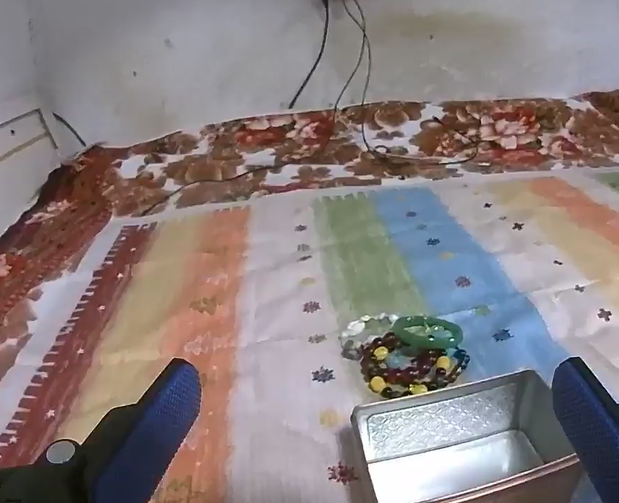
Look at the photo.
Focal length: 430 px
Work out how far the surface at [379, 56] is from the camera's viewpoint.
Approximately 44.3 inches.

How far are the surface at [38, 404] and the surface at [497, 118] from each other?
Approximately 45.3 inches.

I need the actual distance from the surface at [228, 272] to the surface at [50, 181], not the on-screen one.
Approximately 30.5 inches.

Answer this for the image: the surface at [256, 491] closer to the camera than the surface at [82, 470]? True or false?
False.

